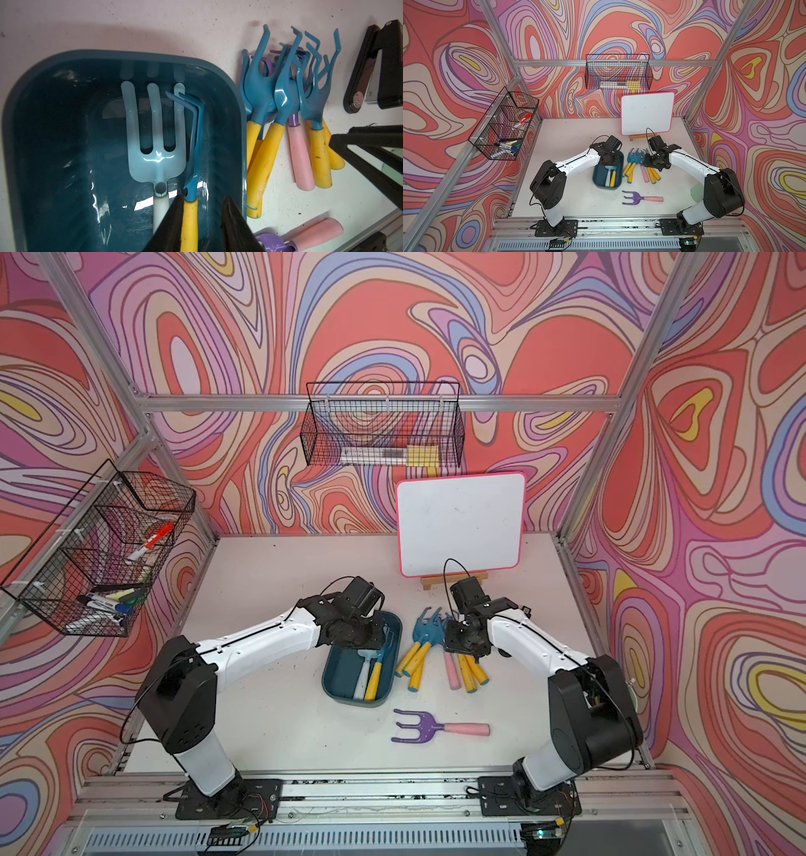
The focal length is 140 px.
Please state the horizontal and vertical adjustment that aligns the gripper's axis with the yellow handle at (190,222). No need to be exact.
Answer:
1 cm left, 8 cm down
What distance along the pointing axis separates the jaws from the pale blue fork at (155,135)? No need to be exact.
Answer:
7 cm
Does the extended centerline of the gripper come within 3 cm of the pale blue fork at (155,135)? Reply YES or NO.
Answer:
NO
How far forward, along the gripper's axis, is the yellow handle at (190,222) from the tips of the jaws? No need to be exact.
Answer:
3 cm
